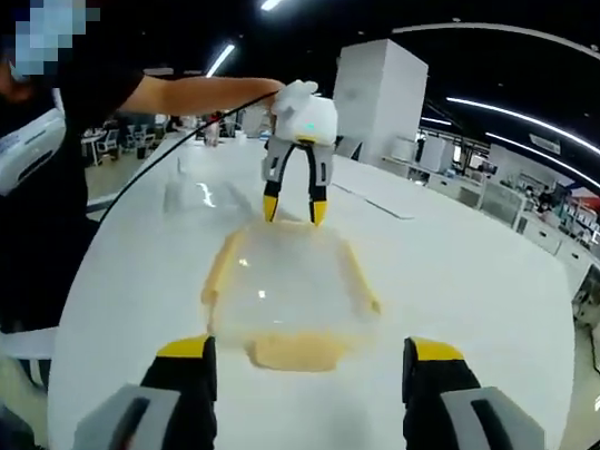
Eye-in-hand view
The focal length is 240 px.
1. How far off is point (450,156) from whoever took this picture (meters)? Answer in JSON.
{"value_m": 2.23}
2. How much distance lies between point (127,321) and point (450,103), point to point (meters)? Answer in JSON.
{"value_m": 6.00}
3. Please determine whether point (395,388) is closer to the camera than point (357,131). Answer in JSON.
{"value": true}
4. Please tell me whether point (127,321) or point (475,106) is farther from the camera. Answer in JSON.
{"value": "point (475,106)"}
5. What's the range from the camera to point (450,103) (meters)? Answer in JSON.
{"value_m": 4.03}
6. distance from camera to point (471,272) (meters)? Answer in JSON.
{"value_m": 0.31}
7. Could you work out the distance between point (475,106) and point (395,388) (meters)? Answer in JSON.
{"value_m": 5.75}
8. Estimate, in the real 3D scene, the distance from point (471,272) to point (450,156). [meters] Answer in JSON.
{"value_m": 2.56}
